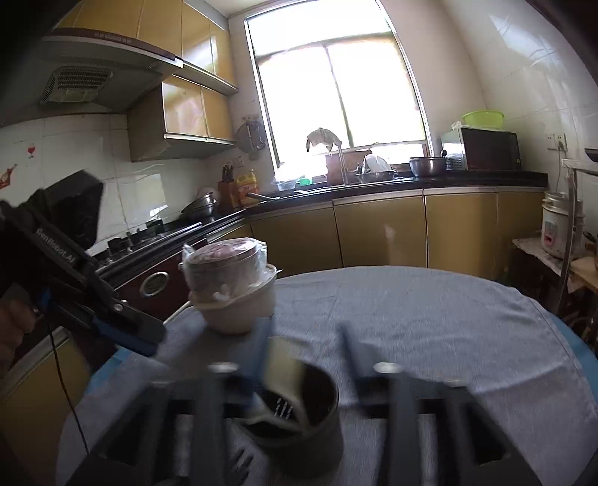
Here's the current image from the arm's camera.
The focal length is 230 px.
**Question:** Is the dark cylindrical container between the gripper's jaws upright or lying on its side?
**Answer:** The container is standing upright.

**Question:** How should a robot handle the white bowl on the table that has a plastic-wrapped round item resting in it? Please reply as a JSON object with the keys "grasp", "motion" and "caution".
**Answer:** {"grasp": "Hold the bowl securely by its rim or sides rather than by the loose plastic wrapping.", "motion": "Lift it slowly and keep it level throughout.", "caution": "Avoid tilting the bowl, as the wrapped item resting in it could slide or fall out."}

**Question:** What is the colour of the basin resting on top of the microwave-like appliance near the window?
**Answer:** Bright green

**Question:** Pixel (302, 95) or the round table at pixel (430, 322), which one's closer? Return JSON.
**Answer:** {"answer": "round table at pixel (430, 322)"}

